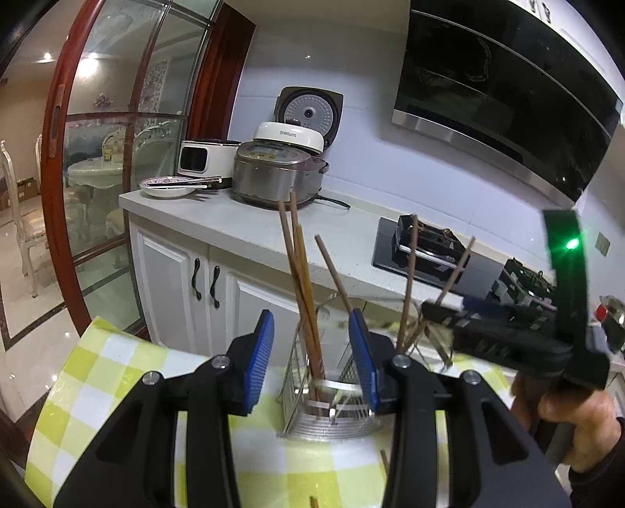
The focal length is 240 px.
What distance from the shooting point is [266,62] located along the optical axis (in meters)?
0.83

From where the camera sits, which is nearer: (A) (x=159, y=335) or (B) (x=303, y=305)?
(B) (x=303, y=305)

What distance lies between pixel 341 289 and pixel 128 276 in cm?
111.5

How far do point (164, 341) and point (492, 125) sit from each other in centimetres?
150.7

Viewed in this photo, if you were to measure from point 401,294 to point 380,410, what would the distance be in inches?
14.56

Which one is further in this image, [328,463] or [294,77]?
[294,77]

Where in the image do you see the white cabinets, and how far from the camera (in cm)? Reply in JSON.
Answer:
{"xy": [175, 274], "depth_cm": 62.5}

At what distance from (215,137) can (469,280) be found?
117.6 cm

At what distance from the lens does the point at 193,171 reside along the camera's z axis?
2.376 ft

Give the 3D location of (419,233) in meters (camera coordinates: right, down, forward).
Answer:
(0.291, -0.065, 0.605)

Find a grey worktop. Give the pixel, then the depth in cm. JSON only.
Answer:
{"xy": [242, 231], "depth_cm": 51.2}

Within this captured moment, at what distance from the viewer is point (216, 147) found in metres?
0.70

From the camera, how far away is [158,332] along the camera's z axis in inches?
32.39

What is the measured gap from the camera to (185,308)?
67.1 cm

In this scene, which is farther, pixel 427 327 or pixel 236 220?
pixel 236 220

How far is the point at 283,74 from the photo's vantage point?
0.84 metres

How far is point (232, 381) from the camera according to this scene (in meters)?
0.08

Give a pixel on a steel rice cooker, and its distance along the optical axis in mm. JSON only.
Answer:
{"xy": [277, 176], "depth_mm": 625}

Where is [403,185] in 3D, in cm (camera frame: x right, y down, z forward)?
(36.8, -28.9, 88.7)

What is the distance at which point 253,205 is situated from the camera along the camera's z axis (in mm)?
699

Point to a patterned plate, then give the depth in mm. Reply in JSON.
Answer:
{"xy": [167, 192], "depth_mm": 594}

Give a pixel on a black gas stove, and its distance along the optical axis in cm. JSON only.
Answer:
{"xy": [425, 250], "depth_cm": 59.8}
